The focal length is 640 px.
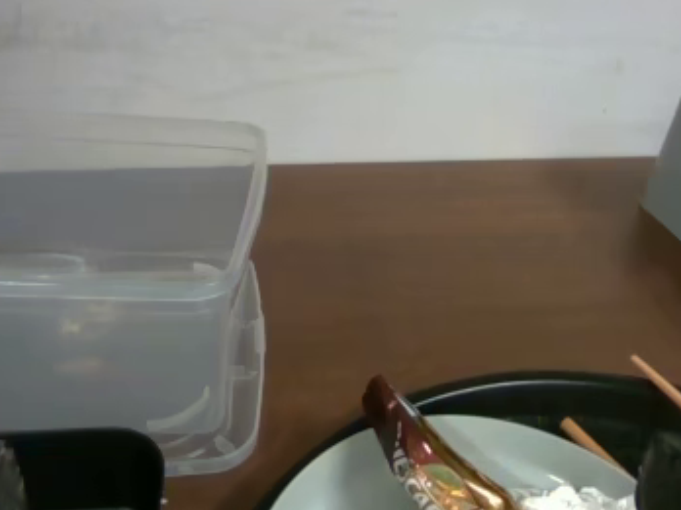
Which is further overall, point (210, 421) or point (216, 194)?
point (216, 194)

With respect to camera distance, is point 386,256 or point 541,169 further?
point 541,169

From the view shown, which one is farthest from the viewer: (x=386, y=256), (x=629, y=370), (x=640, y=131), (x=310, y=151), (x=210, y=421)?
(x=640, y=131)

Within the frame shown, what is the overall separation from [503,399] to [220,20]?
41.3cm

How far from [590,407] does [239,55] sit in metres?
0.42

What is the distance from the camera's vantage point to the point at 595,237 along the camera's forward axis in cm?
53.7

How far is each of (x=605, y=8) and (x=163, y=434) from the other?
56.6cm

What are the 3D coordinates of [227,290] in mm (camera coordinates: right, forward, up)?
(-46, 260, -14)

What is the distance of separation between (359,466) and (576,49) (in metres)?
0.51

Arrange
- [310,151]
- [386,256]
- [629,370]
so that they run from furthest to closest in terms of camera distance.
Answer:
1. [310,151]
2. [386,256]
3. [629,370]

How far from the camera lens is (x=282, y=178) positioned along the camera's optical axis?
2.002 feet

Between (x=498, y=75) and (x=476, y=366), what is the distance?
354mm

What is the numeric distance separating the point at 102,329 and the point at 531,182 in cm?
47.6

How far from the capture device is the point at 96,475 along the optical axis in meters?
0.27

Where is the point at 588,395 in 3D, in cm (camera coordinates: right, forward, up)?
(13.2, 33.9, -7.5)

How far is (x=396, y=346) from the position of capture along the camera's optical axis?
40.2cm

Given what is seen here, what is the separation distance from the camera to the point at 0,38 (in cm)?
53.9

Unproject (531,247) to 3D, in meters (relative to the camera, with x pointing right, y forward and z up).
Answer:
(0.154, 0.516, 0.007)

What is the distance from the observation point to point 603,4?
0.61 m

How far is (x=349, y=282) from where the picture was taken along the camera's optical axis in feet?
1.51

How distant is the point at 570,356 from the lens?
0.40m

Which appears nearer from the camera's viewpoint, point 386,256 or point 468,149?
point 386,256

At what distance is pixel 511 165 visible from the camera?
0.67 m
